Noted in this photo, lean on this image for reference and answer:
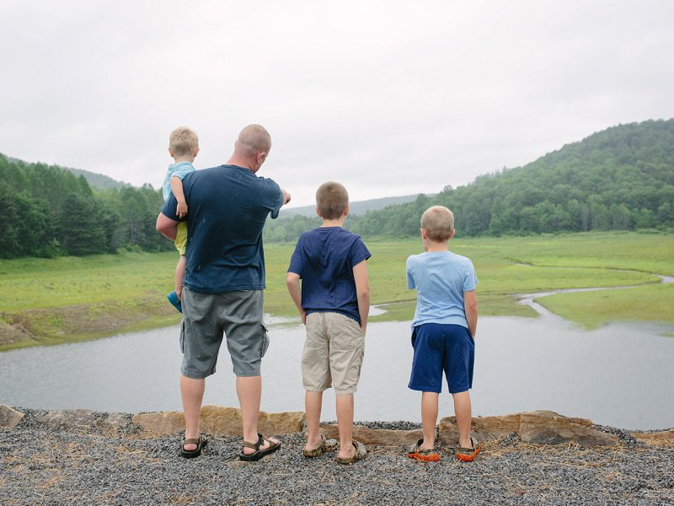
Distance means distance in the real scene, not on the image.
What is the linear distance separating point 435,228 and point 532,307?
69.0 ft

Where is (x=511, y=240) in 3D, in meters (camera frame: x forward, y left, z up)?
(72.93, -23.43, 1.63)

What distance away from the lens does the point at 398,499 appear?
359cm

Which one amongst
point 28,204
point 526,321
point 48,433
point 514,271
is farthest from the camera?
point 28,204

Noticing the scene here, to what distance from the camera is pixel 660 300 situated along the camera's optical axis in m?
24.3

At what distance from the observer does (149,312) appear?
23.8 meters

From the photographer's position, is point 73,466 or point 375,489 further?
point 73,466

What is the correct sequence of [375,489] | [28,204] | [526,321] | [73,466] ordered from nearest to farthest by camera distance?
[375,489]
[73,466]
[526,321]
[28,204]

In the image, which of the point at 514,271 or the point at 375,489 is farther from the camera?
the point at 514,271

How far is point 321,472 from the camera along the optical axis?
13.5 ft

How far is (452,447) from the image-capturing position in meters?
4.75

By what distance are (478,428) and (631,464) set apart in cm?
140

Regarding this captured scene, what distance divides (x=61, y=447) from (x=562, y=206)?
265 feet

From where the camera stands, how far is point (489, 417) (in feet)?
17.7

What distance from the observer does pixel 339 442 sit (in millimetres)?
4801

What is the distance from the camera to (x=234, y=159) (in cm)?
442

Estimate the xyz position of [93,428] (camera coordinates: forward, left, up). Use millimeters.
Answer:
(6115, 2748, -1986)

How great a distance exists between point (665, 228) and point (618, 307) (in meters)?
52.4

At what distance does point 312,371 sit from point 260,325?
574 mm

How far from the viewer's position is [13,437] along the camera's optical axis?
5.62 metres

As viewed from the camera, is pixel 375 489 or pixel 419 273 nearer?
pixel 375 489

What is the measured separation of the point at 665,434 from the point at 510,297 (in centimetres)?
2258

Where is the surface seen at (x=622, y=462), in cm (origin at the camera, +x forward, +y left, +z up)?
(437, -229, -168)
